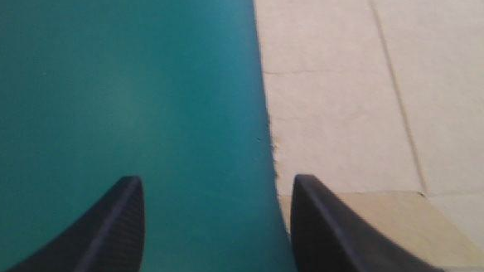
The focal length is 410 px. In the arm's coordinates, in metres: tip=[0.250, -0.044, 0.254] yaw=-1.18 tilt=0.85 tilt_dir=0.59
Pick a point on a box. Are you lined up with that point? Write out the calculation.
Box: pixel (343, 42)
Spot straight below the gripper: (281, 259)
Gap right in the image ≈ 0.067 m
Gap up in the image ≈ 0.160 m
Image right, in the arm's axes = (cos(yaw), sin(yaw)) = (cos(-1.18), sin(-1.18)) = (0.381, -0.925)
Image up, in the arm's axes = (-sin(yaw), cos(yaw)) = (0.925, 0.381)
Move = gap right × image right + gap up × image up = 0.067 × (0.381, -0.925) + 0.160 × (0.925, 0.381) = (0.174, -0.001) m
Target = tip + move = (0.250, -0.044) + (0.174, -0.001) = (0.424, -0.045) m
Length of the move = √(0.174² + (-0.001)²) = 0.174 m
Lined up (within 0.02 m)? 0.174 ≥ 0.02, so no
